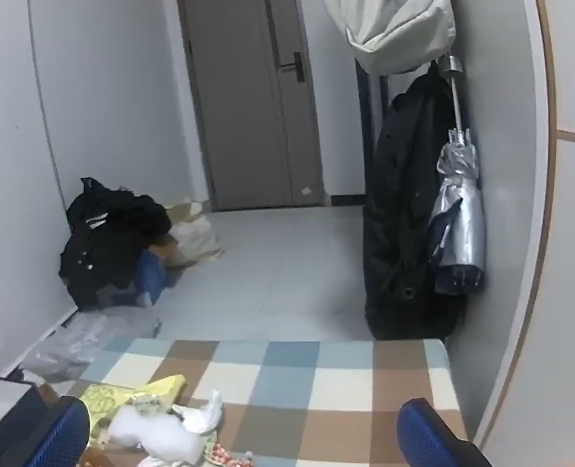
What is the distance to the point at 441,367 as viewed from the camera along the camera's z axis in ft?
1.17

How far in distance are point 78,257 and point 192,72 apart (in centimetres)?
174.5

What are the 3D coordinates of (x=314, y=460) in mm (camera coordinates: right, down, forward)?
(27, 187, 269)

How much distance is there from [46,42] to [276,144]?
1615 mm

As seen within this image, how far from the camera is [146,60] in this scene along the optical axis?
1916mm

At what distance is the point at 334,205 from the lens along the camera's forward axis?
2528 mm

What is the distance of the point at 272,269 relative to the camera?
1628mm

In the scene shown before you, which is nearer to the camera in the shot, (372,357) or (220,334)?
(372,357)

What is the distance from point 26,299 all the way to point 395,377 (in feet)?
3.91

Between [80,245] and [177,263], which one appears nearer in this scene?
[80,245]

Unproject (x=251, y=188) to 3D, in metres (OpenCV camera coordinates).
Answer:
(-0.245, -0.320, 2.600)

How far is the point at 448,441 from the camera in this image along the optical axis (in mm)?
78

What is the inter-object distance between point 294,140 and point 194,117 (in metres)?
0.70

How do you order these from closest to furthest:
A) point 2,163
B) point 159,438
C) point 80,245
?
point 159,438 < point 2,163 < point 80,245

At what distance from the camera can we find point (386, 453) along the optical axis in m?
0.27

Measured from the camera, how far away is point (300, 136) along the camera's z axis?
7.978ft

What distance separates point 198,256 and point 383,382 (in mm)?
1469

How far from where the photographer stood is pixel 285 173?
8.314 feet

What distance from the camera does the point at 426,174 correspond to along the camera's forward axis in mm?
496

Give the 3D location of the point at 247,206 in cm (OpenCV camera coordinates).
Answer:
(-28.1, -19.1, 265.6)

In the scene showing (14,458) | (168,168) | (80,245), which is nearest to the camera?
(14,458)

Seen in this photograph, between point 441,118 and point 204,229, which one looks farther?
point 204,229

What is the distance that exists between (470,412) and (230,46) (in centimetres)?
245.2
